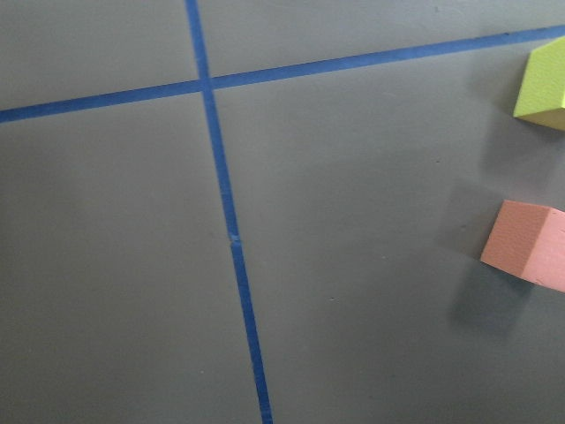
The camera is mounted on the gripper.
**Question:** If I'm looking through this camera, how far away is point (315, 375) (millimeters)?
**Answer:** 386mm

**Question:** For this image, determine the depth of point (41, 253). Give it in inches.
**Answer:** 14.2in

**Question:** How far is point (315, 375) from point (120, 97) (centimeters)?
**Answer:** 30.6cm

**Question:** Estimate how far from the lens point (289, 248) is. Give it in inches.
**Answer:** 14.6in

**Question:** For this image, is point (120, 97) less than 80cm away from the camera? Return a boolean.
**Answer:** True

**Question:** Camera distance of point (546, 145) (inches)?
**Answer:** 14.6in

